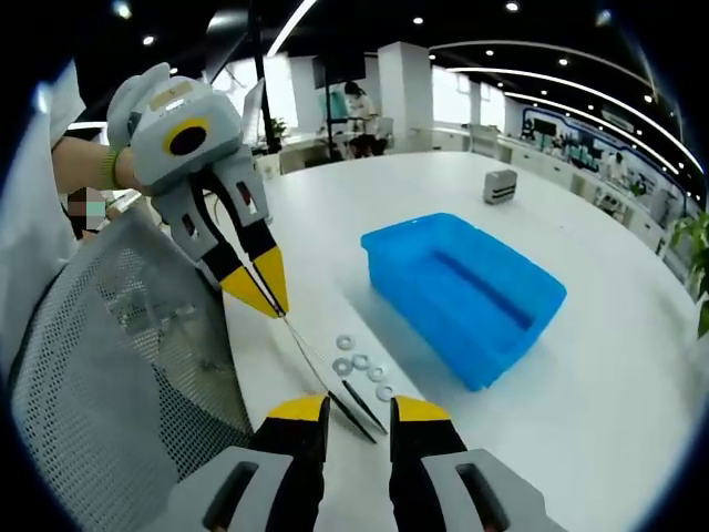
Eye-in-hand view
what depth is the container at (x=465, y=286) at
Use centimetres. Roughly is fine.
23 centimetres
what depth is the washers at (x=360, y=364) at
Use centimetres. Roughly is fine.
17 centimetres
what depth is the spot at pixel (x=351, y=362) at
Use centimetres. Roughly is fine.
17 centimetres
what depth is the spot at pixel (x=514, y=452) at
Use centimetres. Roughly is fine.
10 centimetres
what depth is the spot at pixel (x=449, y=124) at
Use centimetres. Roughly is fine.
385 centimetres
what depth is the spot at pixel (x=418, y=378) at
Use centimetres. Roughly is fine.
16 centimetres
